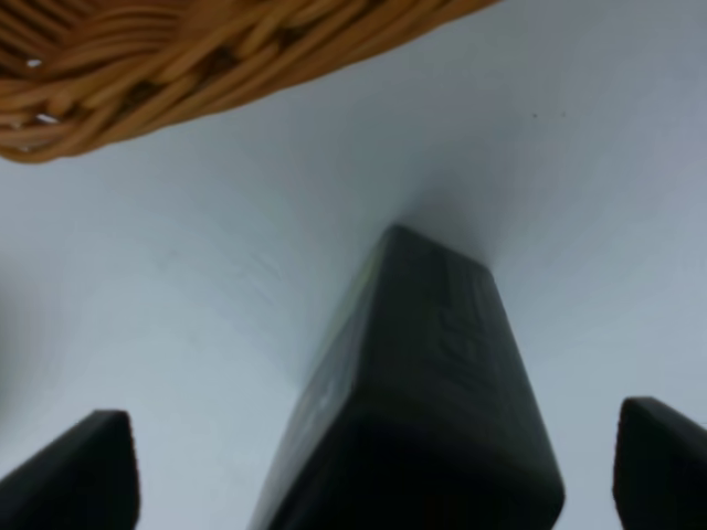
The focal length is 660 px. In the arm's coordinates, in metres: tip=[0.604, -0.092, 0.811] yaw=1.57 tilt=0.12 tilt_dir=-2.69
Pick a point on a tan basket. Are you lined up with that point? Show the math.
Tan basket: at (99, 72)
Going straight down, the gripper lands at: (378, 440)
Offset right in the picture ≈ -0.046 m
Offset up in the picture ≈ 0.063 m
Picture right, in the arm's axes = (cos(yaw), sin(yaw)) = (cos(1.57), sin(1.57)) = (0.001, 1.000)
Picture up, in the arm's axes = (-sin(yaw), cos(yaw)) = (-1.000, 0.001)
Move = offset right × picture right + offset up × picture up = -0.046 × (0.001, 1.000) + 0.063 × (-1.000, 0.001) = (-0.063, -0.046) m
Target = tip + move = (0.604, -0.092) + (-0.063, -0.046) = (0.541, -0.138) m
Distance to move = √((-0.063)² + (-0.046)²) = 0.078 m
Lined up (within 0.02 m)? 0.078 ≥ 0.02, so no
